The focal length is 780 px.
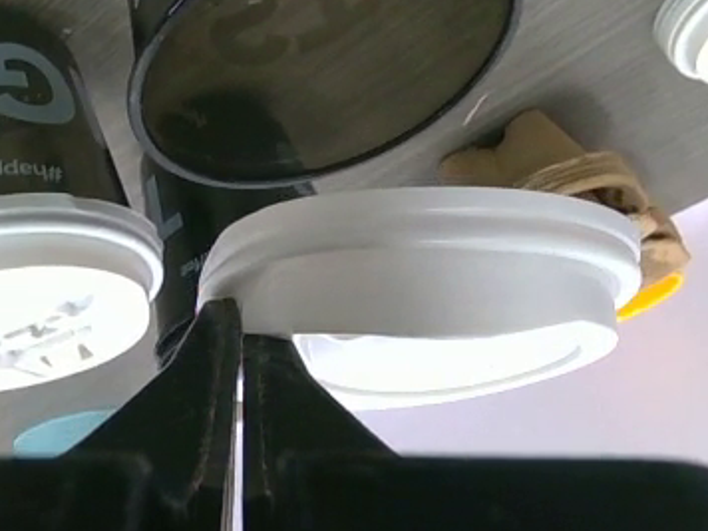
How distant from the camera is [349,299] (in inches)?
4.83

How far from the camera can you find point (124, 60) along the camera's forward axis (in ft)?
0.91

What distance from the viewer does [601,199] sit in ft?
1.29

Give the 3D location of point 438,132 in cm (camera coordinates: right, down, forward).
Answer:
(4.3, -6.9, 41.0)

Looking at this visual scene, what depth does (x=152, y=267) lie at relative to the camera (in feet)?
0.71

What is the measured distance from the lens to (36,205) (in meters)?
0.18

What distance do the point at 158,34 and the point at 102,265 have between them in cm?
7.7

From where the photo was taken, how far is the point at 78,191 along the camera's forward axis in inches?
7.79

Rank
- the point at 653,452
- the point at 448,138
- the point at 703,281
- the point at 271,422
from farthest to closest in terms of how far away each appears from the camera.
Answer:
the point at 703,281 > the point at 448,138 > the point at 271,422 > the point at 653,452

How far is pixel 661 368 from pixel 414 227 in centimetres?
61.7

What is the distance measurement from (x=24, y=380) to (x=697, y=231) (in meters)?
0.59

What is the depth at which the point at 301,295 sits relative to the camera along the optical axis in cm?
12.5

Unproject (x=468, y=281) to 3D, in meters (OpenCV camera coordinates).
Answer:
(0.017, 0.002, 0.124)

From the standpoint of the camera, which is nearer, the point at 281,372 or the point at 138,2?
the point at 281,372

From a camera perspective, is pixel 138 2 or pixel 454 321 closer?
pixel 454 321

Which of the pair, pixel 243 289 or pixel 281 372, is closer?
pixel 281 372

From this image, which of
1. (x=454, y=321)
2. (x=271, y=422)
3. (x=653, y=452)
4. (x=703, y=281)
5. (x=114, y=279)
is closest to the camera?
(x=653, y=452)

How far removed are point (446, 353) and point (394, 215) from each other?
1.88 inches

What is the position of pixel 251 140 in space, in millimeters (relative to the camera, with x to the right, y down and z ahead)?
(-27, -33, 204)

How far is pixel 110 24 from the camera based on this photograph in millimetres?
258

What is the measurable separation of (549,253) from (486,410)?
63.6 cm

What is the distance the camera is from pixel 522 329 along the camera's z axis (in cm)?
12.7
